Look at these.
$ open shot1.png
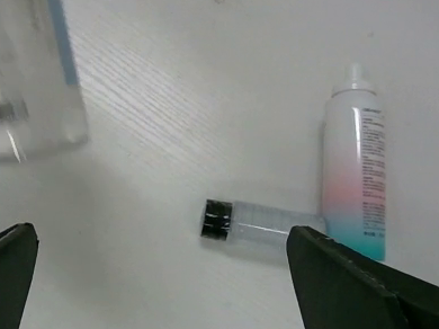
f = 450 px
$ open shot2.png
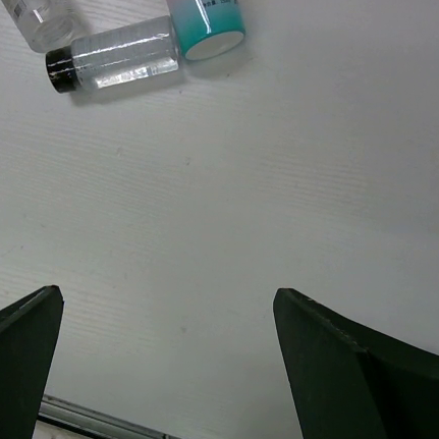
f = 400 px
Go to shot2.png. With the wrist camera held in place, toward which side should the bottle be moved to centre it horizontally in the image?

Right.

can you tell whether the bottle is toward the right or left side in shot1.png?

Right.

